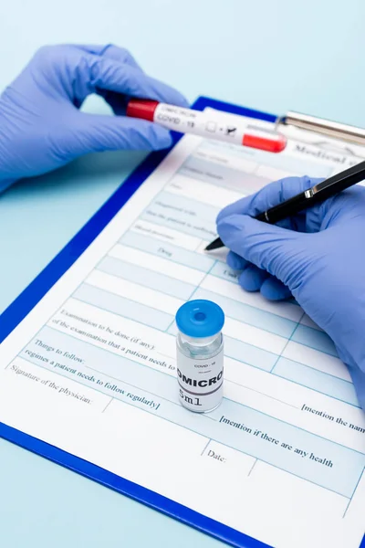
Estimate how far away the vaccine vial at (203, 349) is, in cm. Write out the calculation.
Endpoints: (199, 299), (199, 413)
True size ~ 3.9 cm
Apparent size = 413 - 299 = 114 px
Focal length ~ 920 px
Depth = focal length * true size / apparent size = 920 * 3.9 / 114 = 31.5 cm
